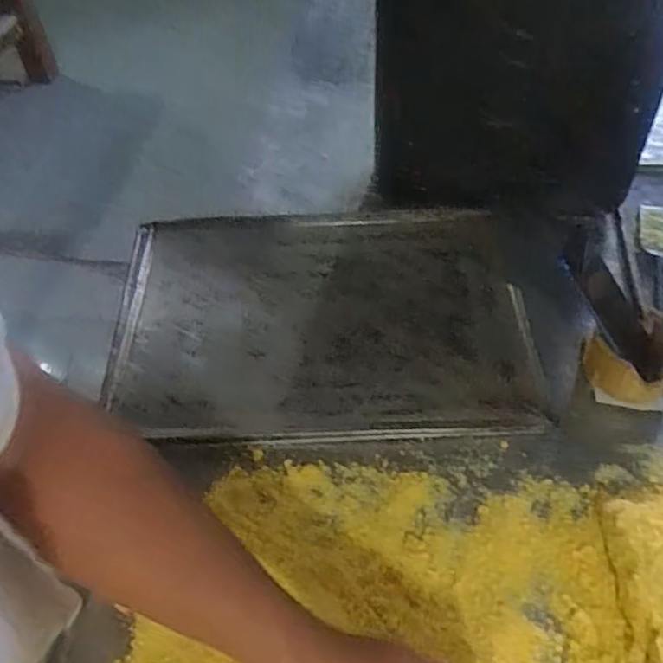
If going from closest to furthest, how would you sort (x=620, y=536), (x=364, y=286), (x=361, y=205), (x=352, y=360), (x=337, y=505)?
(x=620, y=536) < (x=337, y=505) < (x=352, y=360) < (x=364, y=286) < (x=361, y=205)

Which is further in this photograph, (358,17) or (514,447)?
(358,17)

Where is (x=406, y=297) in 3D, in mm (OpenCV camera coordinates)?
(90, -41, 791)

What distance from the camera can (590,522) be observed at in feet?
1.926

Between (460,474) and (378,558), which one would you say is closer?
(378,558)

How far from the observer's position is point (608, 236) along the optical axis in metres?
0.849

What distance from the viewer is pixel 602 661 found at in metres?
0.506

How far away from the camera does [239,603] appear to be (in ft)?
1.261

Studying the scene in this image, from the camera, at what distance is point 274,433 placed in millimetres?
659

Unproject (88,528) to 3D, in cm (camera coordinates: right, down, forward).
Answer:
(-14.1, 11.5, 38.4)

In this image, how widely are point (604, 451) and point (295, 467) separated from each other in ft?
0.985

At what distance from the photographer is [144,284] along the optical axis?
805 millimetres

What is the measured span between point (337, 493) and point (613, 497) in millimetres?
252

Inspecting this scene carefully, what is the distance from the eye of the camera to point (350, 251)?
2.741ft

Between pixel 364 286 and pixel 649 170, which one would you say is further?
pixel 649 170

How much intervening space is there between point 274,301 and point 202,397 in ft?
0.521

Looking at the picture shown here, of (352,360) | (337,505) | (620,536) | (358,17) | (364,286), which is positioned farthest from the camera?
(358,17)

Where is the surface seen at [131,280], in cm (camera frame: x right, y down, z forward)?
(-24.6, -6.3, 81.0)

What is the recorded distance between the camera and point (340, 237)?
84.7 cm

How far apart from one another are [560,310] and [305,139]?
51.2 cm

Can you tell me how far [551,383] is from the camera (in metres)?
0.693

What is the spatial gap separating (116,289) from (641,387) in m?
1.707

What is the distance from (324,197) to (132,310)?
0.322 m
